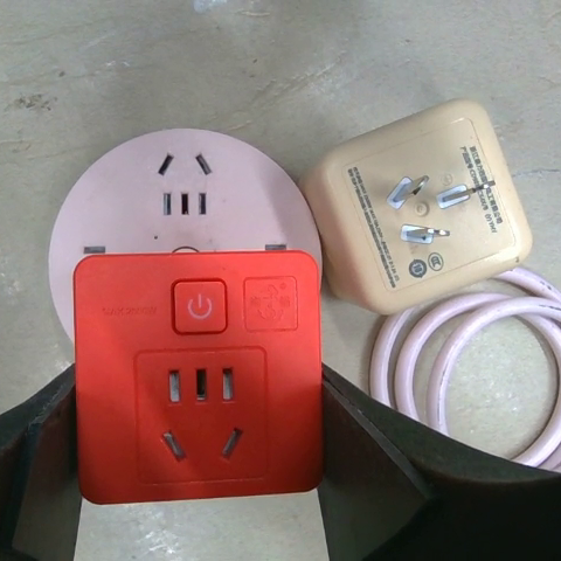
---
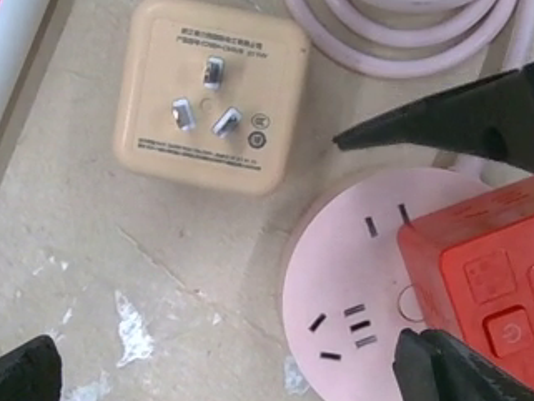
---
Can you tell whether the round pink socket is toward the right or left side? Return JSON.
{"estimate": "right"}
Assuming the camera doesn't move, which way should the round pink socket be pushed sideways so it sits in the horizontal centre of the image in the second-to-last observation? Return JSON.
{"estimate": "right"}
